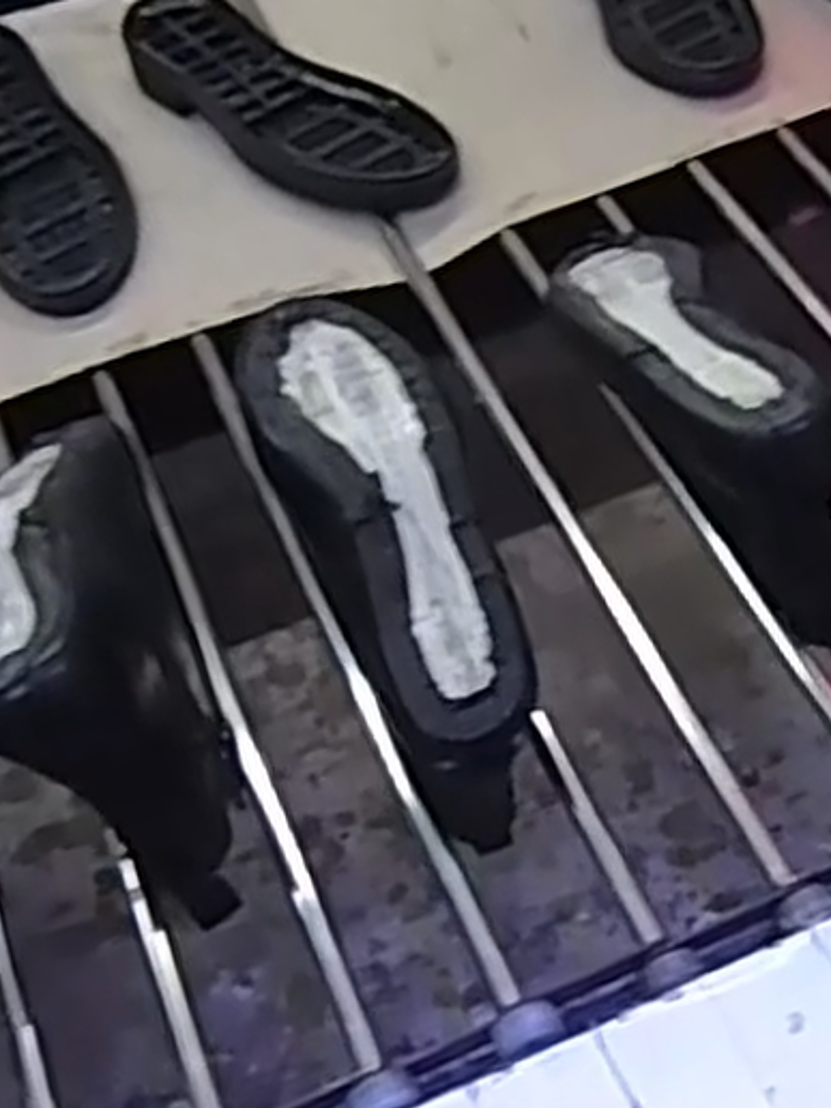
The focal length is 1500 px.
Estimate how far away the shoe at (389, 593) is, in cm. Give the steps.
Edge pixels: (260, 315), (510, 836)
Physical size across the line of sight ≈ 26.0 cm
Apparent size = sqrt((510 - 260)^2 + (836 - 315)^2) = 578 px
Depth = focal length * physical size / apparent size = 1500 * 26.0 / 578 = 67.5 cm
